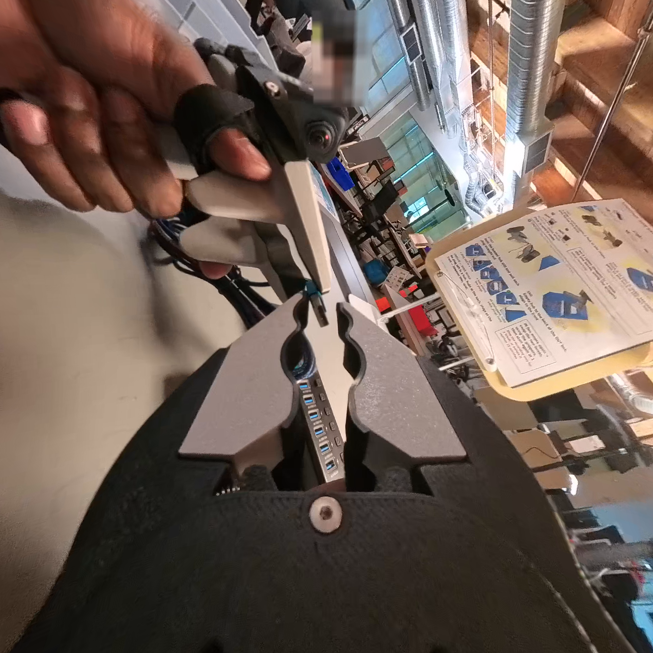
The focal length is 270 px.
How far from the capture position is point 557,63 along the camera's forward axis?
3.277 meters

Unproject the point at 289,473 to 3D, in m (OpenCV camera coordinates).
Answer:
(-0.028, 0.109, 0.203)

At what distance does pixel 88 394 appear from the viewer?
5.34 inches

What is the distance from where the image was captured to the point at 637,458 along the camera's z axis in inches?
45.91

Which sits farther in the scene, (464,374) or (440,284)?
(464,374)

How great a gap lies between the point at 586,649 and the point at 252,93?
204 millimetres

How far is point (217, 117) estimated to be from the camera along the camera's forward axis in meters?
0.118

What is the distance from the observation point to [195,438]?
0.067 meters

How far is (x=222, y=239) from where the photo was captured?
16.0 centimetres

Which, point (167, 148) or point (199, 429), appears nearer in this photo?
point (199, 429)

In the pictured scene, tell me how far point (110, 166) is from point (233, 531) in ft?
0.545

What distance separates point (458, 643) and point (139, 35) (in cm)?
20.9

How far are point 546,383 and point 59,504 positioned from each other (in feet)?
1.880

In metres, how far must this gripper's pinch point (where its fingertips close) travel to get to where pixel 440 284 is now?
0.462

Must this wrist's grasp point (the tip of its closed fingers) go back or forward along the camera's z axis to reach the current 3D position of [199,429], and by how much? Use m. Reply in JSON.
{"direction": "back", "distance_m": 0.084}

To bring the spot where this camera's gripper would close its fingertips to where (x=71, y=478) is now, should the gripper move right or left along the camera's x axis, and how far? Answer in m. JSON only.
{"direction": "left", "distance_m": 0.108}

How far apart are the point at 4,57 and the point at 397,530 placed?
0.217 metres

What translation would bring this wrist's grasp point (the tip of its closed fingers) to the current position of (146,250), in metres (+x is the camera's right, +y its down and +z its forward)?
(-0.133, -0.043, 0.050)

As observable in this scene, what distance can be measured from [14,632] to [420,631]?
0.456 feet

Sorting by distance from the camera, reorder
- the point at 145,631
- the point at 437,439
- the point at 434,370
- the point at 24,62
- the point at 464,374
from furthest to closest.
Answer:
the point at 464,374 → the point at 24,62 → the point at 434,370 → the point at 437,439 → the point at 145,631

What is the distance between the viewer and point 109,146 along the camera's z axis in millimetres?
128

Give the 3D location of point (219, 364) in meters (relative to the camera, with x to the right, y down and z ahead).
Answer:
(-0.035, 0.013, 0.090)

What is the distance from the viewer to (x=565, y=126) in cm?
381.1

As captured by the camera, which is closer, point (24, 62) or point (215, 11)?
point (24, 62)

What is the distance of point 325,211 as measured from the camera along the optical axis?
2.312ft

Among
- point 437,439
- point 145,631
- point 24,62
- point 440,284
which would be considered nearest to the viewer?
point 145,631

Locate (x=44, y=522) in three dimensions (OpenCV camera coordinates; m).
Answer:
(-0.109, 0.076, 0.106)
